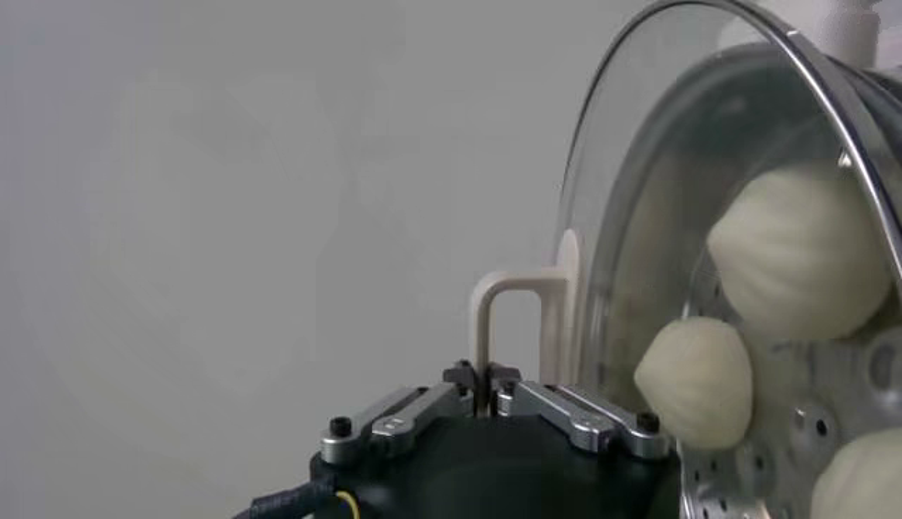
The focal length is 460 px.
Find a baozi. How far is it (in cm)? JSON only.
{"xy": [804, 246], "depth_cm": 17.7}
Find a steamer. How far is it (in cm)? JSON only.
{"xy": [830, 422], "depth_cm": 19.9}
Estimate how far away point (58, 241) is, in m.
0.56
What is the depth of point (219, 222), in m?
0.55
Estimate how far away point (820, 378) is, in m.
0.20
